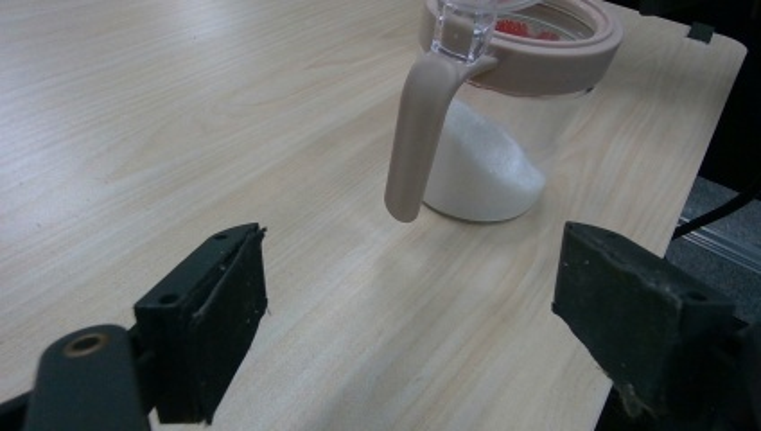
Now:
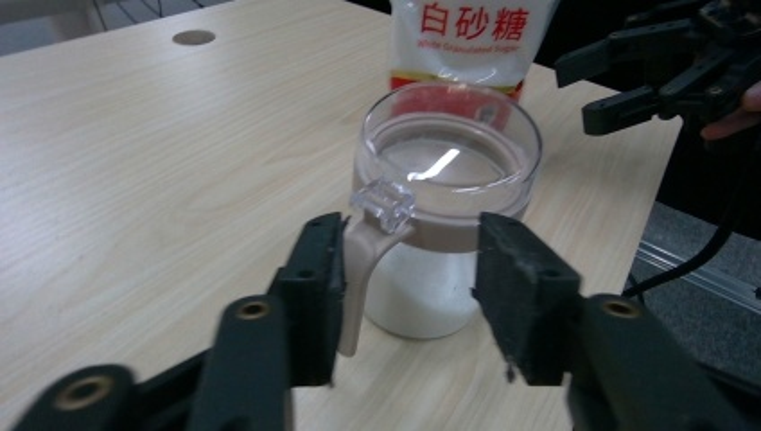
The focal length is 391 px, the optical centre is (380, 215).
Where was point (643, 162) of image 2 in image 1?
[706, 83]
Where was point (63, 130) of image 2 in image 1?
[101, 32]
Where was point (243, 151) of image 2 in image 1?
[283, 57]
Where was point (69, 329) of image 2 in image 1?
[117, 198]
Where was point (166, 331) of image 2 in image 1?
[213, 204]
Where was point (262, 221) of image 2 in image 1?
[307, 116]
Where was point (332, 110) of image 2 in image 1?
[373, 26]
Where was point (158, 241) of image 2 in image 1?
[202, 128]
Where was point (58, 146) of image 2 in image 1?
[96, 45]
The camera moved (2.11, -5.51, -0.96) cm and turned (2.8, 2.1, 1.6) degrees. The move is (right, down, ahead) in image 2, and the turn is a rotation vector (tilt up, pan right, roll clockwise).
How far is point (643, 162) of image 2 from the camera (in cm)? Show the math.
In image 1: (706, 83)
Lens distortion: small
Without the rotation = (706, 83) rotated by (-2.8, -2.1, -1.6) degrees = (674, 99)
Disparity in y = 99 - 162 = -63 px
Pixels from centre = 99 - 215 = -116 px
Depth = (focal length * move down - pixels from centre * move ahead) / disparity = (391 * (-5.51) - (-116) * (-0.96)) / (-63) = (-2154.41 - 111.36) / (-63) = -2265.77 / (-63) = 36.0 cm
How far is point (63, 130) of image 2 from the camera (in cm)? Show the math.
In image 1: (101, 32)
Lens distortion: small
Without the rotation = (101, 32) rotated by (-2.8, -2.1, -1.6) degrees = (80, 58)
Disparity in y = 58 - 130 = -72 px
Pixels from centre = 58 - 215 = -157 px
Depth = (focal length * move down - pixels from centre * move ahead) / disparity = (391 * (-5.51) - (-157) * (-0.96)) / (-72) = (-2154.41 - 150.72) / (-72) = -2305.13 / (-72) = 32.0 cm
